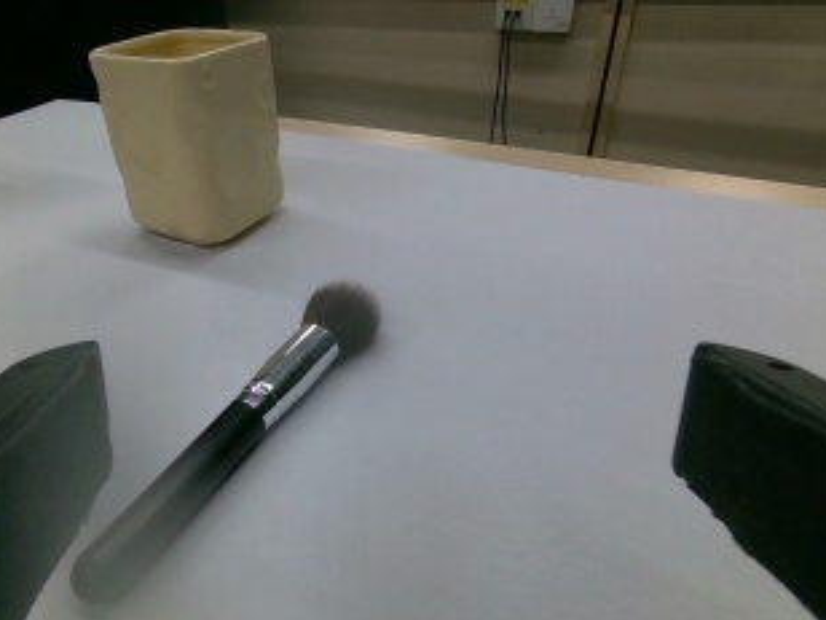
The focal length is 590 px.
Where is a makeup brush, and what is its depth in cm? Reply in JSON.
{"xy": [336, 331], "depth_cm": 25.3}
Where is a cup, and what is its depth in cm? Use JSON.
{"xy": [186, 79], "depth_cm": 29.3}
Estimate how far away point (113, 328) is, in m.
0.29
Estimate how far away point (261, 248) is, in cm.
35.1
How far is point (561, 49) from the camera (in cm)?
135.6
